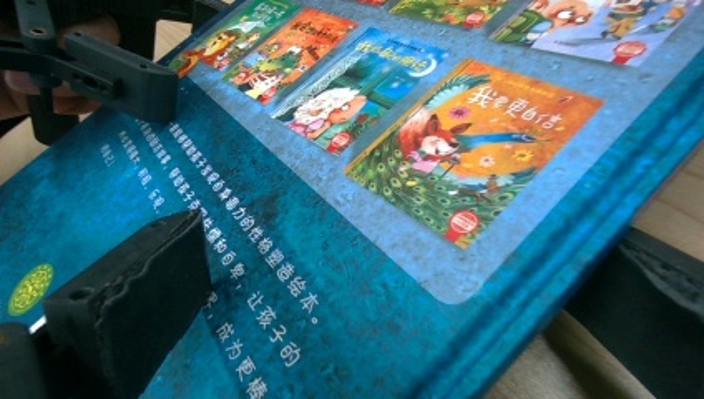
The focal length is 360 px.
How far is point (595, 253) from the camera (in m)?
0.06
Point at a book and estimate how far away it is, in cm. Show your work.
Pixel: (341, 102)
Edge pixels: (302, 134), (414, 40)
Size in pixels = √((414 − 302)² + (134 − 40)²) = 146 px
True size ≈ 5.1 cm
Distance from the camera = focal length × true size / size in pixels = 360 × 5.1 / 146 = 12.6 cm
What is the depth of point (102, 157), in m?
0.16
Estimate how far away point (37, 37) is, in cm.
12.9
